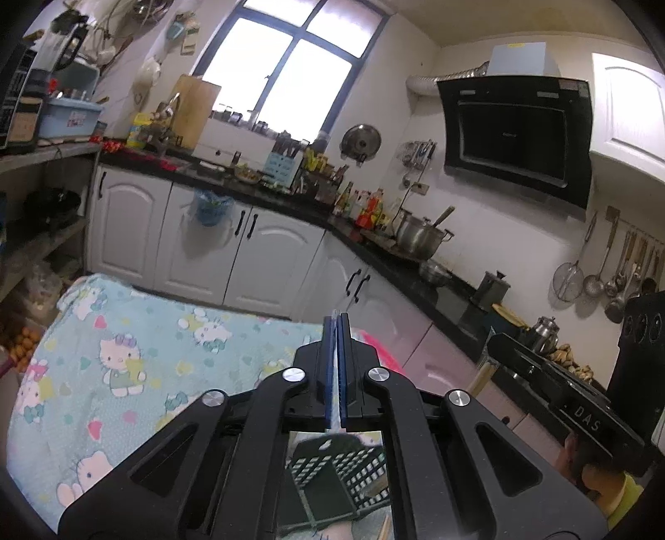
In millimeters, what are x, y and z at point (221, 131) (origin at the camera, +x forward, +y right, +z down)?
(1394, -721, -865)

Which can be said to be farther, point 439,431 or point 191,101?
point 191,101

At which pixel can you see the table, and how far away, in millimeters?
(125, 341), 318 millimeters

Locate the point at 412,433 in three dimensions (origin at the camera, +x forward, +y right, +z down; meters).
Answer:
(0.053, 0.021, 0.043)

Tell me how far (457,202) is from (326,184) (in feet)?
2.86

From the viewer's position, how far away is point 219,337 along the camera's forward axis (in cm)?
46.4

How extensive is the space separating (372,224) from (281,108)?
3.473ft

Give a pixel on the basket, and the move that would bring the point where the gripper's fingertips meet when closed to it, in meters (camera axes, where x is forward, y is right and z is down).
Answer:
[333,478], offset (0.071, 0.001, 0.192)

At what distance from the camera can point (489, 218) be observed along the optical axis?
112.7 centimetres

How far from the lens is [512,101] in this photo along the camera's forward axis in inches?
29.49

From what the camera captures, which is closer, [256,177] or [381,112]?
[256,177]

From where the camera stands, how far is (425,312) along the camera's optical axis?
0.71 m

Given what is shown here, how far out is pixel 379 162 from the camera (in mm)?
1864

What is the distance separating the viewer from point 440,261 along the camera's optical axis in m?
1.35

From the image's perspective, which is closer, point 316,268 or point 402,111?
point 316,268

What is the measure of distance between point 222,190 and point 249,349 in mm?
846

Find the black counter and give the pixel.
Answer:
(437, 291)

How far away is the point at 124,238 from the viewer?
939 mm

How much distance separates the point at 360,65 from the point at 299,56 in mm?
496

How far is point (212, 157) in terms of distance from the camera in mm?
1431
